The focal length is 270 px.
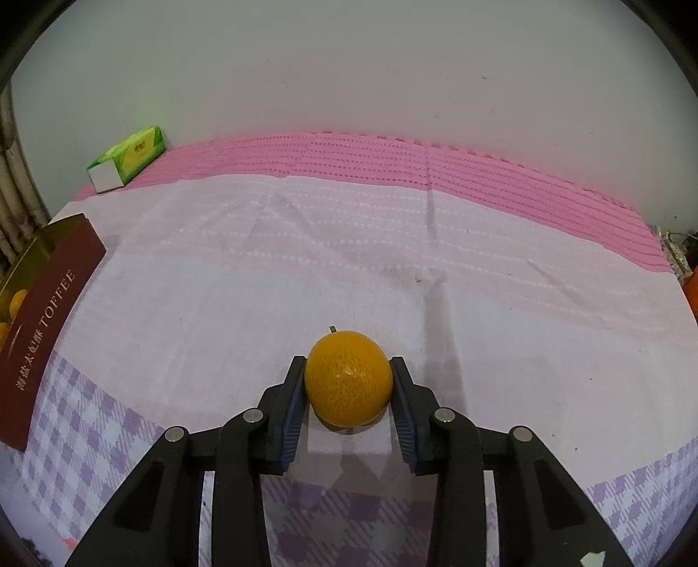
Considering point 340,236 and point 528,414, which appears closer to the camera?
point 528,414

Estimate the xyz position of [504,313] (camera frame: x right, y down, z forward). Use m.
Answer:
(0.097, 0.011, 0.145)

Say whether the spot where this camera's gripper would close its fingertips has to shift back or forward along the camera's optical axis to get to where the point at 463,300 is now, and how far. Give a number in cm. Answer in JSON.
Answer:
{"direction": "forward", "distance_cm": 2.1}

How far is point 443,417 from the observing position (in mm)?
74

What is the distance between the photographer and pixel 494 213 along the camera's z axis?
0.216 m

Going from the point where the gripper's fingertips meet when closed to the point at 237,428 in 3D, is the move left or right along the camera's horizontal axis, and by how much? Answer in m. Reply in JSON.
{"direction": "left", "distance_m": 0.034}

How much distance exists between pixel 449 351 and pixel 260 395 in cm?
9.6

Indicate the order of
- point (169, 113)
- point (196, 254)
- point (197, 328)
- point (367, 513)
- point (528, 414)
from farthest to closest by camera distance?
point (169, 113), point (196, 254), point (197, 328), point (528, 414), point (367, 513)

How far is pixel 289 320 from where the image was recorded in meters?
0.144

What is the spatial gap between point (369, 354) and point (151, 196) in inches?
12.93

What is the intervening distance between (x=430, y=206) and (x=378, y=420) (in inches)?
7.03

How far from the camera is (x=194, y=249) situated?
18.3cm

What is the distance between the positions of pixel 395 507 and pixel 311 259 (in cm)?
14.9

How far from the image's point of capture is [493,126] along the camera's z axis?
27.6cm

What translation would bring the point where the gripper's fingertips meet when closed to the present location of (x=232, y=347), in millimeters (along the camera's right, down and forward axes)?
(-62, -9, 4)

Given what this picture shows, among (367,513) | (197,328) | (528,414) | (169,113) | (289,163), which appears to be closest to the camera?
(367,513)

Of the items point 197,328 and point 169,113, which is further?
point 169,113

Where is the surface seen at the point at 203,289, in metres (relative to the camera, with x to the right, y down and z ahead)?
(-0.094, -0.005, 0.158)

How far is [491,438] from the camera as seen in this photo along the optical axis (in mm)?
68

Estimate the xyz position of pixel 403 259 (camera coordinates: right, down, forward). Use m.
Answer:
(0.037, -0.024, 0.172)

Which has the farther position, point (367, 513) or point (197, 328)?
point (197, 328)

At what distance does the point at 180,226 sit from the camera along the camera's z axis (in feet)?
0.669

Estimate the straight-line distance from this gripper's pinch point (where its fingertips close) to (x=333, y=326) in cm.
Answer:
2.5

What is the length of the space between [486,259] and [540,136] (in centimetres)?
28.5

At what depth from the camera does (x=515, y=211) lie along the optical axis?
224mm

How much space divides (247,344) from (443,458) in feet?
0.360

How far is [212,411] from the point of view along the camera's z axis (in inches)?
4.33
